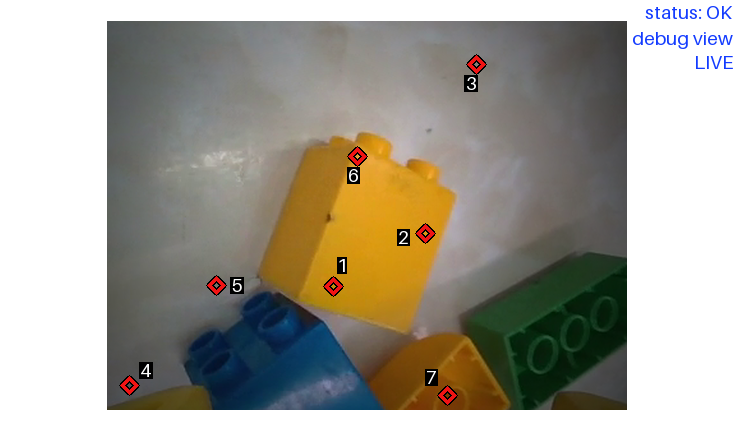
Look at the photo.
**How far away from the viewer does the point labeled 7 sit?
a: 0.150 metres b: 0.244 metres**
a

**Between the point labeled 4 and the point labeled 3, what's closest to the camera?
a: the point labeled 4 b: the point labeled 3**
a

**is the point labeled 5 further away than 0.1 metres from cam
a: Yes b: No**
a

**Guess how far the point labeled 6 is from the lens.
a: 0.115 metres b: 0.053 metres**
a

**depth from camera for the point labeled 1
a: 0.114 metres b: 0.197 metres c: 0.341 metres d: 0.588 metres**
a

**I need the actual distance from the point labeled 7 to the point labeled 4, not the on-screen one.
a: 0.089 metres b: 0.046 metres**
a

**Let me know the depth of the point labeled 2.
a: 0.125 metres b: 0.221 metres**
a

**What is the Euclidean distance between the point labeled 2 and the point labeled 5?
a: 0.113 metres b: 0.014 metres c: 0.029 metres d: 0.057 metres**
d

